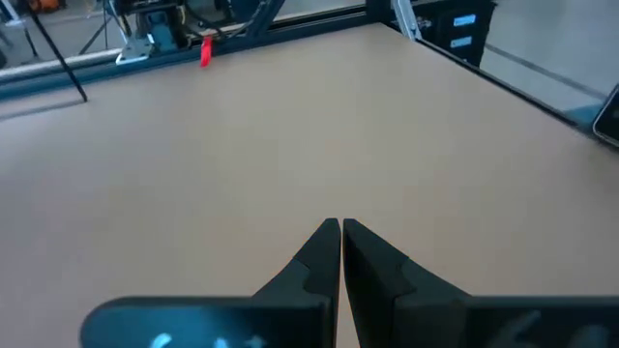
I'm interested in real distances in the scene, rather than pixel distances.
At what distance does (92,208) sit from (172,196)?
0.228 ft

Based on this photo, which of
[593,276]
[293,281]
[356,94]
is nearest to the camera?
[293,281]

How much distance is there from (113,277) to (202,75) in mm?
328

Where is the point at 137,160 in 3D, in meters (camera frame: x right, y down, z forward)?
(-0.174, -0.016, 0.311)

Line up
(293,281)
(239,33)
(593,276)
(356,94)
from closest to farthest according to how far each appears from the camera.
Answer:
(293,281)
(593,276)
(356,94)
(239,33)

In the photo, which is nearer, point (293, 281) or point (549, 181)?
point (293, 281)

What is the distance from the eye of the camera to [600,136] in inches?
9.94

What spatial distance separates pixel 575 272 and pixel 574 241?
0.079 ft

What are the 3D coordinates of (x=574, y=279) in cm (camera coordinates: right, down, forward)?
(14.9, 5.9, 17.7)

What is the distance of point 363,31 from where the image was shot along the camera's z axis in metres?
0.525

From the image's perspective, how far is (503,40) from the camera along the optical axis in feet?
6.968

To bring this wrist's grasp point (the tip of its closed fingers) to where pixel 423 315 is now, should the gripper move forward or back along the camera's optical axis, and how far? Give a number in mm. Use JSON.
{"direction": "back", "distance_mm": 64}

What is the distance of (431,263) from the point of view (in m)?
0.193

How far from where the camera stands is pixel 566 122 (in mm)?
285

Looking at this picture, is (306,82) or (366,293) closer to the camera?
(366,293)

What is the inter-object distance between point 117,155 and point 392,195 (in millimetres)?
278

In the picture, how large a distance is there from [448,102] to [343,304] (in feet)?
0.814

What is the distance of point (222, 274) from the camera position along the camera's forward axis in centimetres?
20.4

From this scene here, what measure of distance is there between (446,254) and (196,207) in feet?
0.617

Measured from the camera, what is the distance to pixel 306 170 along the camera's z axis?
0.273 meters

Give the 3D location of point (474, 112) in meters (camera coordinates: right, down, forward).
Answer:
(0.162, -0.064, 0.311)

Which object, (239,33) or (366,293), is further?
(239,33)

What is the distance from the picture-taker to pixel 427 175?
0.828 ft

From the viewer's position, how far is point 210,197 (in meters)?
0.260

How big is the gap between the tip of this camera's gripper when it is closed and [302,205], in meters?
0.134

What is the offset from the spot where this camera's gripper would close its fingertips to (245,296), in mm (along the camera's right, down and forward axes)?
(-51, 54, 81)

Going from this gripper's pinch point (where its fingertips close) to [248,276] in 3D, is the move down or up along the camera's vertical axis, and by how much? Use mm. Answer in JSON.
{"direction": "down", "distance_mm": 45}
